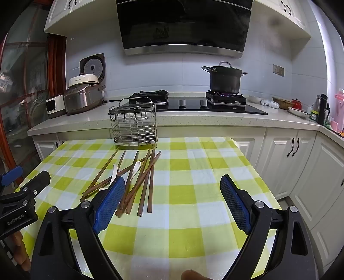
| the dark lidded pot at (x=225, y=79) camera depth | 25.1 inches |
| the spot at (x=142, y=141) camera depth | 17.6 inches |
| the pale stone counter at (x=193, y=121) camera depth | 19.6 inches |
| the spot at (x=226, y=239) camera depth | 6.6 inches |
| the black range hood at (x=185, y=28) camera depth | 25.3 inches |
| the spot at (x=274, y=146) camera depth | 22.7 inches |
